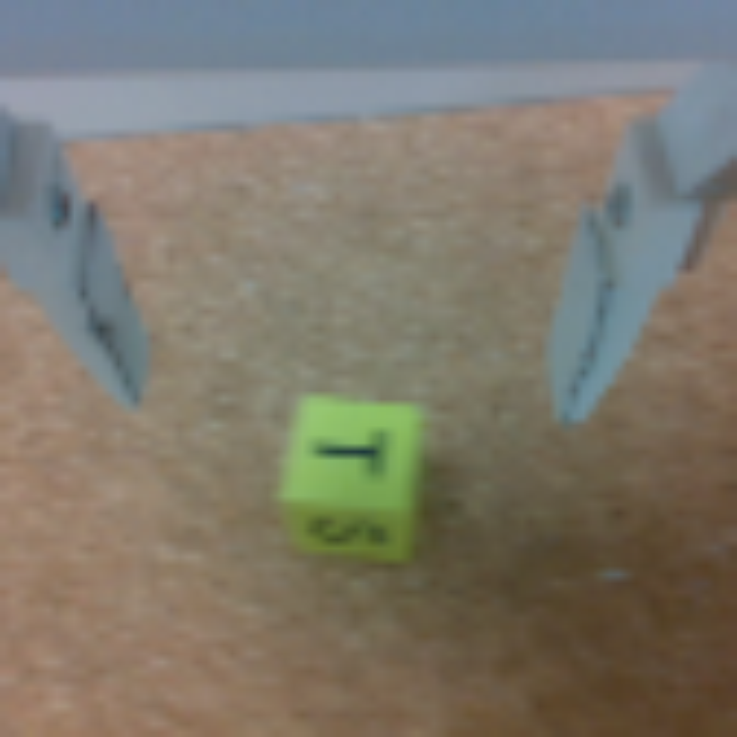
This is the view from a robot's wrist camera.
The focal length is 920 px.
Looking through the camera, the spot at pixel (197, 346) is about 0.324 meters away.
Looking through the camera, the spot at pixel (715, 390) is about 0.304 meters away.
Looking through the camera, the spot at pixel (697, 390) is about 0.304 meters away.
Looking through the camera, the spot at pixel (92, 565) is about 0.280 meters away.
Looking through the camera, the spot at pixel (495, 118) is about 0.383 meters away.
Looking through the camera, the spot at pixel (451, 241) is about 0.346 meters away.
